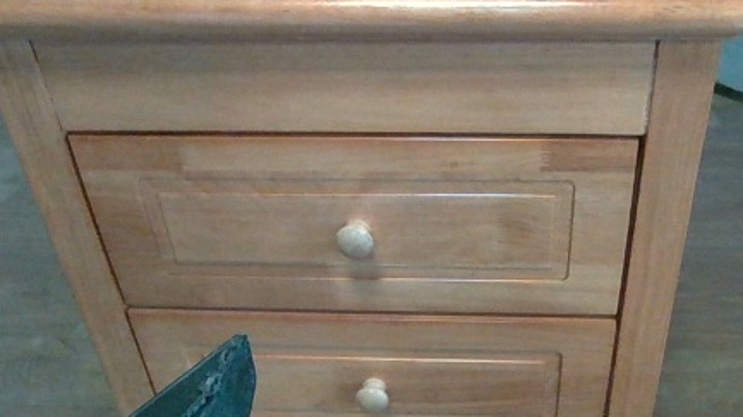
whats the distance gripper tips -> the round pale knob @ (x=357, y=237)
Answer:
The straight-line distance between the gripper tips and the round pale knob @ (x=357, y=237) is 360 mm.
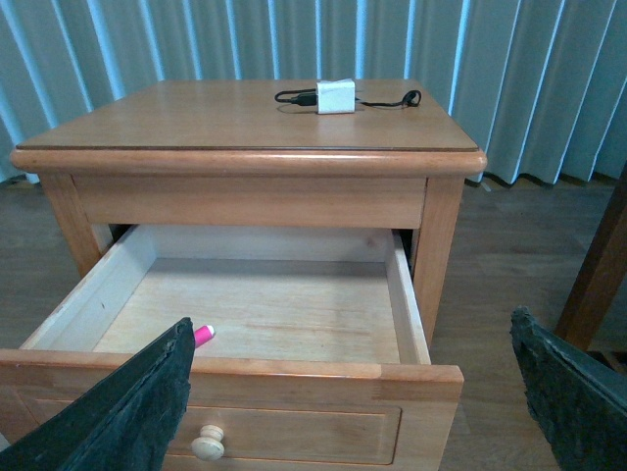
whats the distance gripper tips -> the open light-brown wooden drawer @ (x=406, y=293)
Answer:
The straight-line distance between the gripper tips and the open light-brown wooden drawer @ (x=406, y=293) is 295 mm.
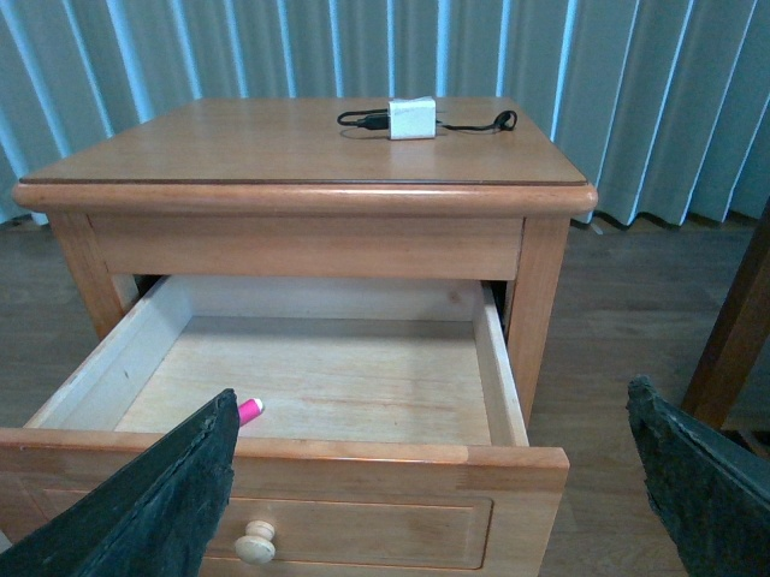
whats the distance gripper tips -> the marker @ (x=249, y=411)
Answer:
The straight-line distance between the gripper tips and the marker @ (x=249, y=411) is 359 mm.
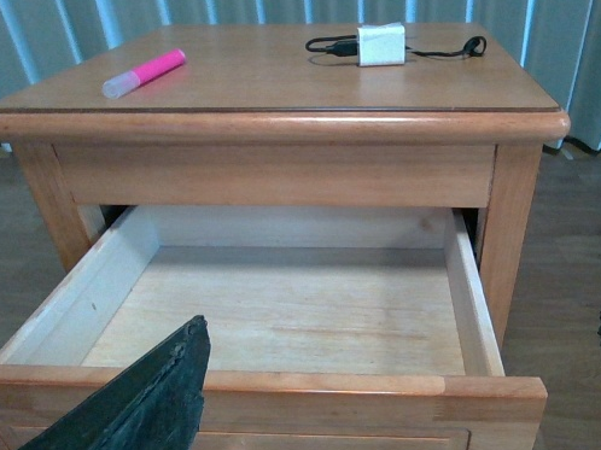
whats the distance gripper tips -> the drawer @ (x=273, y=313)
Answer:
The straight-line distance between the gripper tips and the drawer @ (x=273, y=313) is 378 mm.
